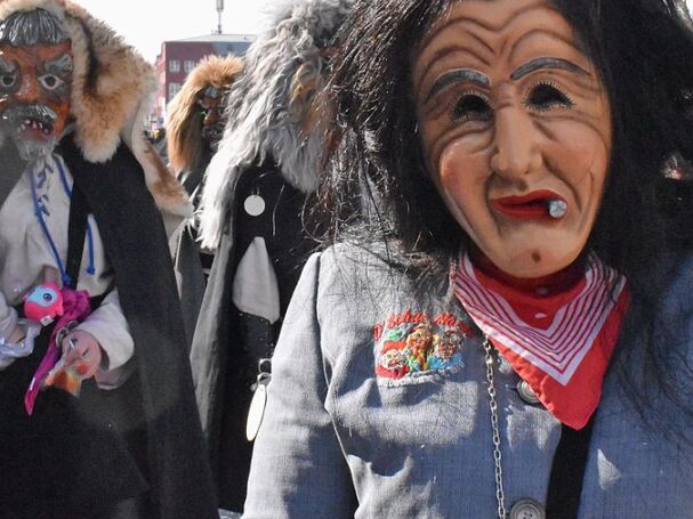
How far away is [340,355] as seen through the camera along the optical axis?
1.57m

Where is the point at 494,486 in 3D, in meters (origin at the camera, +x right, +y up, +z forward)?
(0.17, -0.26, 1.44)

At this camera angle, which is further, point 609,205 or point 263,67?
point 263,67

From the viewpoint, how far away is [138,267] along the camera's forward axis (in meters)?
3.60

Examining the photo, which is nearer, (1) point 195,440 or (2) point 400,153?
(2) point 400,153

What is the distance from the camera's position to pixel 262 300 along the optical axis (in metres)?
4.18

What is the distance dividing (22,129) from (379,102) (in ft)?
6.99

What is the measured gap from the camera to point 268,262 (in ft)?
13.8

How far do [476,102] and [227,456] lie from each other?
2.99 metres

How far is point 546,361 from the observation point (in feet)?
4.79

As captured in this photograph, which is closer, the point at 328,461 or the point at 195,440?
the point at 328,461

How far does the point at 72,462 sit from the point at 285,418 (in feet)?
6.31

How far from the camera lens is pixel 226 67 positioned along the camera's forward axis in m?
6.04

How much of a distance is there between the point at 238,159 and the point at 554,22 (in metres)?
2.80

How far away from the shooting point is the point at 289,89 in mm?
4203

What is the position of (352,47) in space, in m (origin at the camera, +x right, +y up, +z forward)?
(0.01, 0.29, 1.69)

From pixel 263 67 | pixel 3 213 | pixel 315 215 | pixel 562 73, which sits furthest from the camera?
pixel 263 67

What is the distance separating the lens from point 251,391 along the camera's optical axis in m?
4.25

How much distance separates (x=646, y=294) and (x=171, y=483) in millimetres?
2417

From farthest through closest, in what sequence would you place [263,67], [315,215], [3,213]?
[263,67]
[3,213]
[315,215]

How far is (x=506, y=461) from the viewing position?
1.45 m

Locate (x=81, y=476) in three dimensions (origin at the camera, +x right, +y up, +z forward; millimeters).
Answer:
(-725, -593, 3385)

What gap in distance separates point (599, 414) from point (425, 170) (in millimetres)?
397
